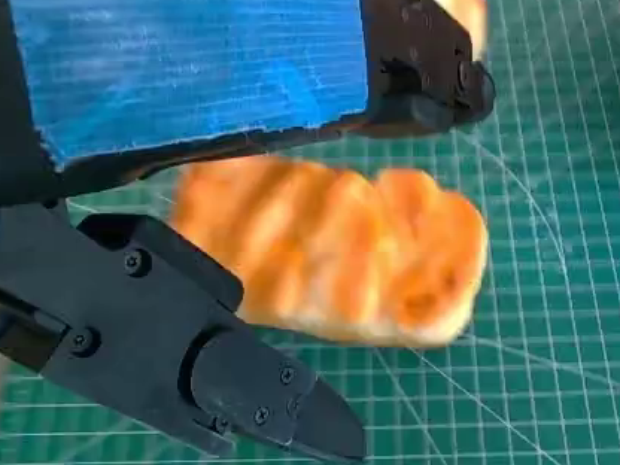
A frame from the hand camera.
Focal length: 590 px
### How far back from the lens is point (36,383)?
226 millimeters.

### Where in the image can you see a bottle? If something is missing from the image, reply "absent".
absent

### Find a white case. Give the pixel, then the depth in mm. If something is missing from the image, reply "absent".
absent

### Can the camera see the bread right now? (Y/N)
Y.

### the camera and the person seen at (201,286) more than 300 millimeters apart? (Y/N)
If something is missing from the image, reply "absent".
absent

